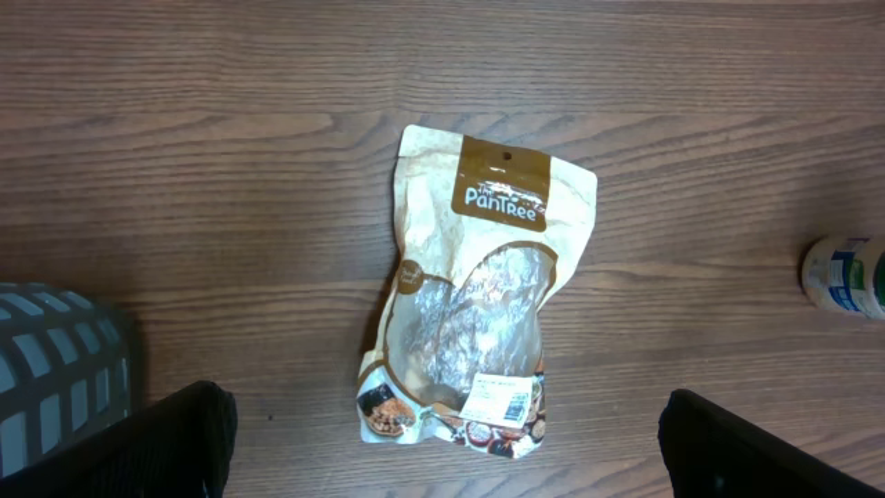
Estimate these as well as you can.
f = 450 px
[INFO] the white label sticker at x=499, y=400 sideways correction: right 38 mm
[INFO] the white label sticker at x=499, y=400 z distance from camera: 310 mm
